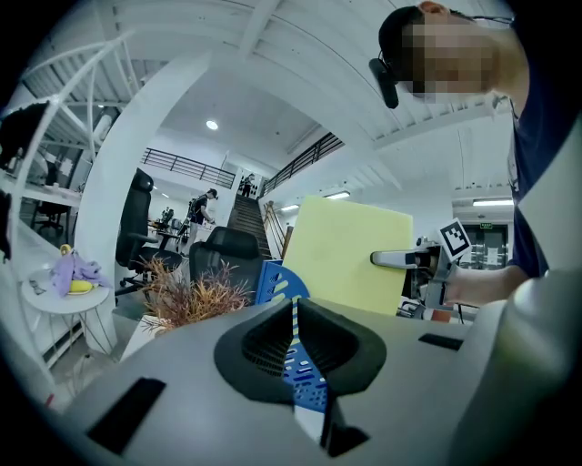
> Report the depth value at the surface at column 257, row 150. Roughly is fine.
586 cm.
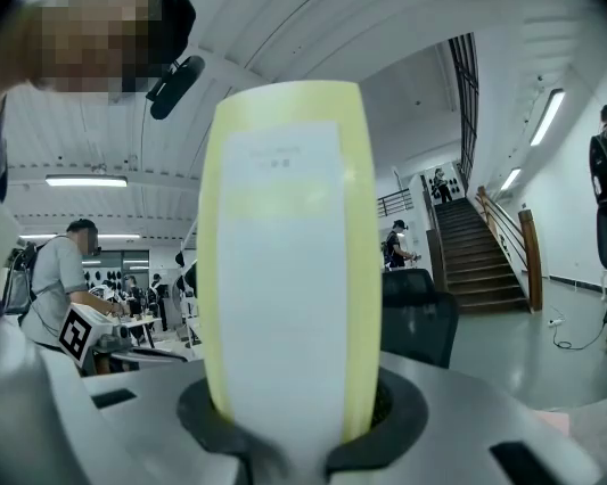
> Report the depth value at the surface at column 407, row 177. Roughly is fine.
664 cm.
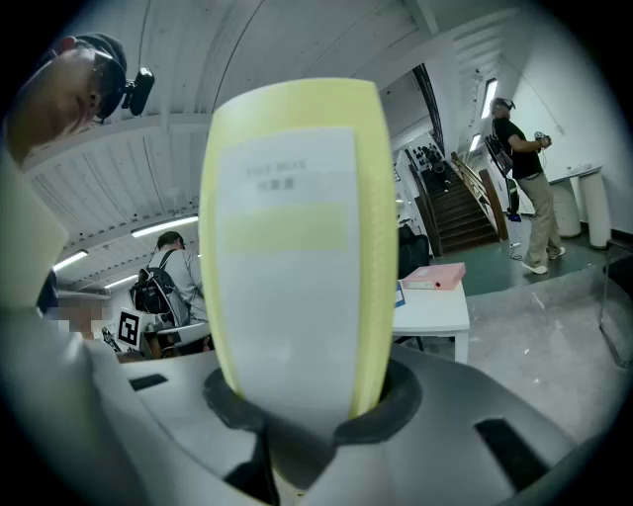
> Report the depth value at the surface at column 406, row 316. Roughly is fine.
57 cm.
